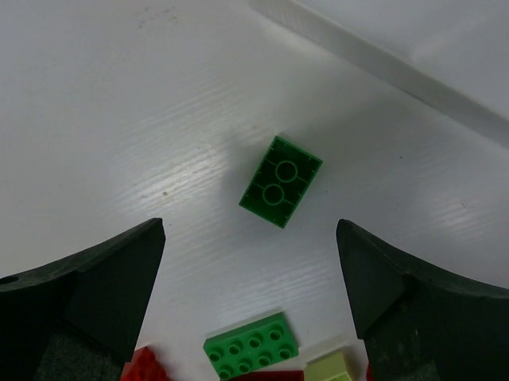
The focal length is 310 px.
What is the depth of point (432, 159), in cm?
19.9
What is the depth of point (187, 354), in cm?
24.2
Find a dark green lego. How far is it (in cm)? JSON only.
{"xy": [287, 170], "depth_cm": 19.1}
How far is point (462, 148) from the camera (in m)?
0.20
